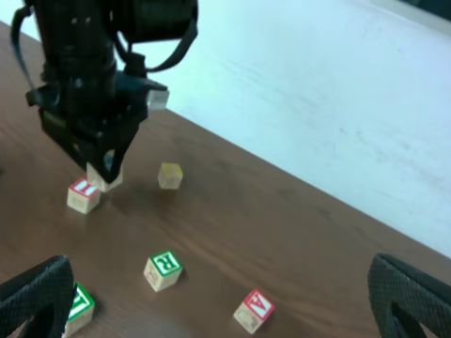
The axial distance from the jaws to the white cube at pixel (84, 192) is 10.4 inches.
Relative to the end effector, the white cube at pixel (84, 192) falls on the left.
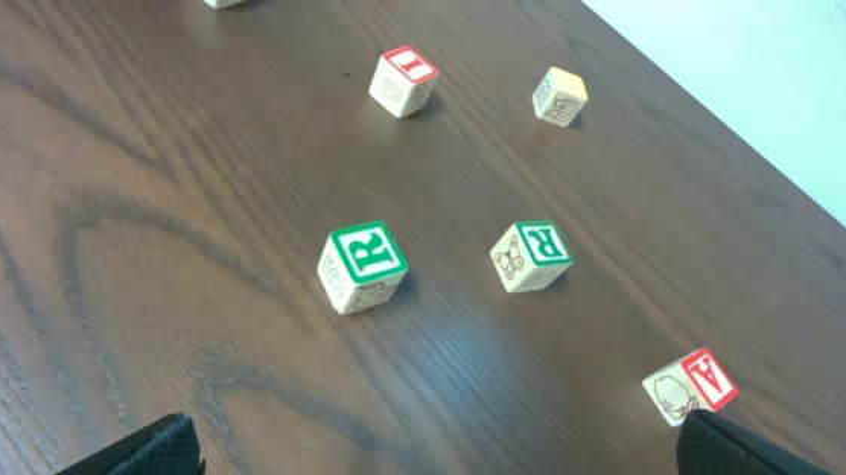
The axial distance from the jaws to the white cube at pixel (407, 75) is 10.3 inches.
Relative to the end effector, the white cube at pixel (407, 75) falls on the left.
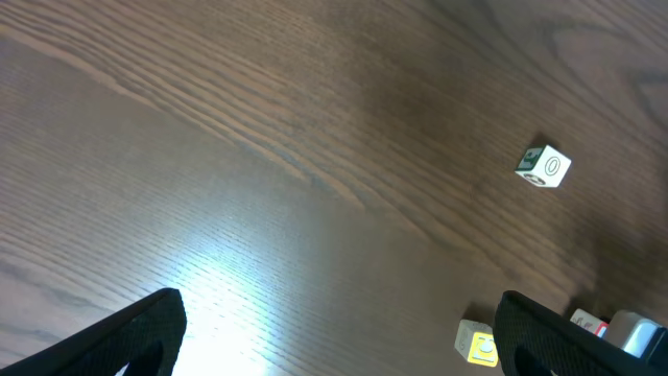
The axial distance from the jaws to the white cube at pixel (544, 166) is 8.9 inches.
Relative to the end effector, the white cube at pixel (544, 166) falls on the right.
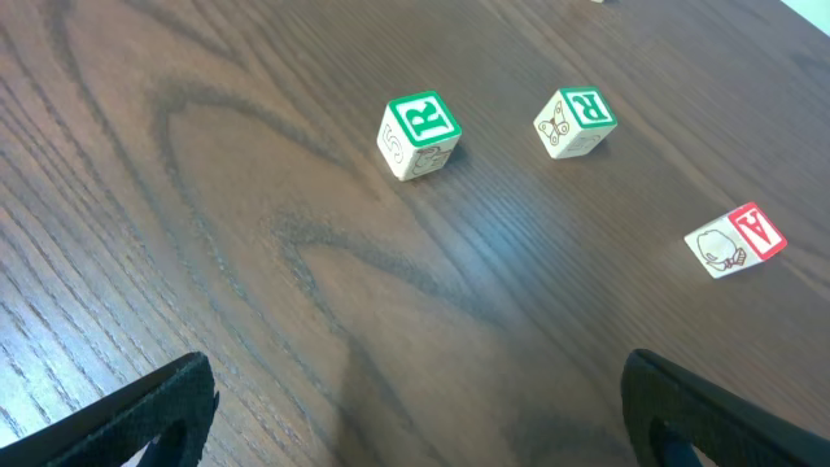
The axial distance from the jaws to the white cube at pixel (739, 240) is 5.4 inches.
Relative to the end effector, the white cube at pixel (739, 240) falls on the right.
